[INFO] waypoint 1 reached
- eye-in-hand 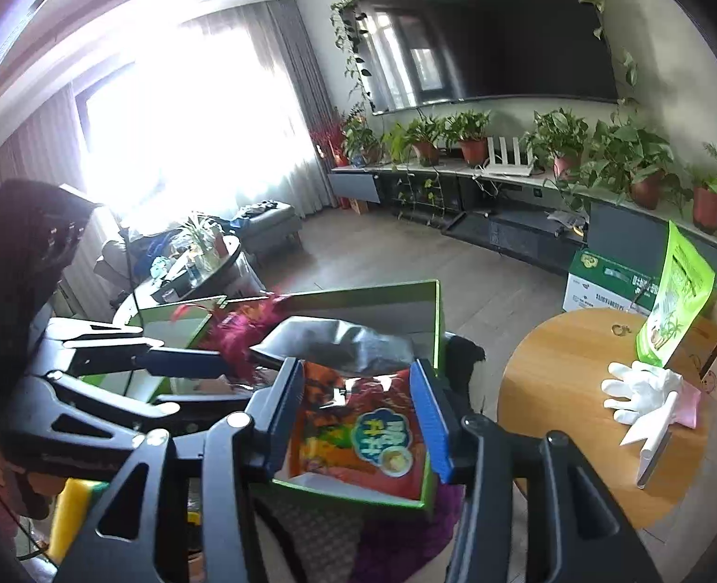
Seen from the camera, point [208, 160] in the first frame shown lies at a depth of 211.0 cm.
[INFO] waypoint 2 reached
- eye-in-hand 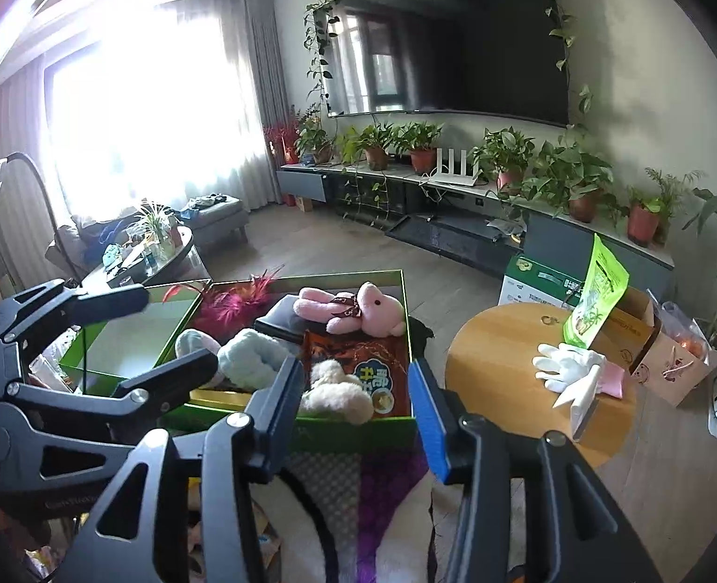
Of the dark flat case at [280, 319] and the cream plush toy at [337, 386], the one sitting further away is the dark flat case.
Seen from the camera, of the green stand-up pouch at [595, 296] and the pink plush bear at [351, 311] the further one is the green stand-up pouch.
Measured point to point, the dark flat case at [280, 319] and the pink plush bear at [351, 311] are 7.8 cm apart.
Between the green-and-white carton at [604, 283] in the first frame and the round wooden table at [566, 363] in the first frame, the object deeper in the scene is the green-and-white carton.
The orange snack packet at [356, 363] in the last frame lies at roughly 26.5 cm from the camera.
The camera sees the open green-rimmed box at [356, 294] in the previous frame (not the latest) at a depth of 30.2 cm.
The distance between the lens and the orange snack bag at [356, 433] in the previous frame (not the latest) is 18.7 cm.
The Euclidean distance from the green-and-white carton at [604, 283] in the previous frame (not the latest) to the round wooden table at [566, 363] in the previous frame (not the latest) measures 55.9 cm.
